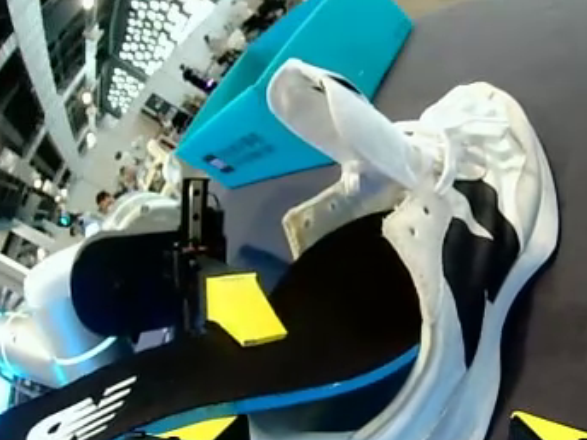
the point at (x=553, y=103) depth estimate = 9.1 in.
viewer distance to the point at (x=577, y=418) = 4.6 in.
spatial distance the point at (x=174, y=65) to the point at (x=577, y=418) = 304.1 in.
depth of the point at (x=174, y=65) = 259.4 in.
